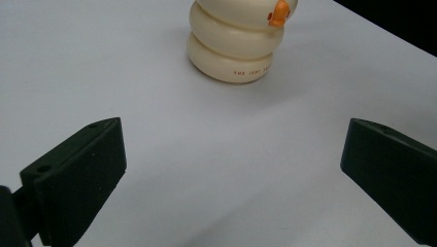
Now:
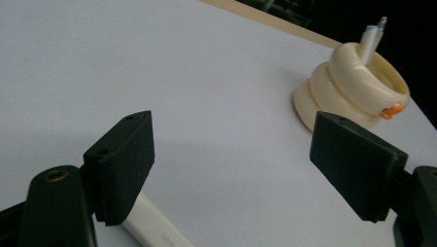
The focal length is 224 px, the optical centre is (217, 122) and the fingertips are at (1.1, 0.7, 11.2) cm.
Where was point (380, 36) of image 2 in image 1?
out of view
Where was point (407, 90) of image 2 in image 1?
out of view
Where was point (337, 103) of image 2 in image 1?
[228, 36]
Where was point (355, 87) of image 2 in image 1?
[234, 10]
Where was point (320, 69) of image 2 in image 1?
[194, 12]
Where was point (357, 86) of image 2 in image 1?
[235, 8]
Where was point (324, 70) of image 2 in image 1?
[198, 11]
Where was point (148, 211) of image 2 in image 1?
out of view
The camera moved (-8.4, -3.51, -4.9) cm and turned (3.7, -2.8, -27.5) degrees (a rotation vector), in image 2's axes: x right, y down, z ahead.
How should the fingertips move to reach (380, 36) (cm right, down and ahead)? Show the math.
Match in image 1: out of view, so can't triangulate
Depth: about 26.2 cm
Right of the camera: about 19.4 cm
Down from the camera: about -10.3 cm
Offset = (right, down, depth) - fingertips = (19.4, -10.3, 26.2) - (1.1, 0.7, 11.2) = (18.3, -11.0, 15.0) cm
Between the fingers? no
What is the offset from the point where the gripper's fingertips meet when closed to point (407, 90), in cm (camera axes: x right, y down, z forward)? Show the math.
Match in image 1: out of view, so can't triangulate
Depth: about 25.4 cm
Right of the camera: about 21.9 cm
Down from the camera: about -3.8 cm
Offset = (right, down, depth) - fingertips = (21.9, -3.8, 25.4) - (1.1, 0.7, 11.2) = (20.8, -4.5, 14.2) cm
Between the fingers? no
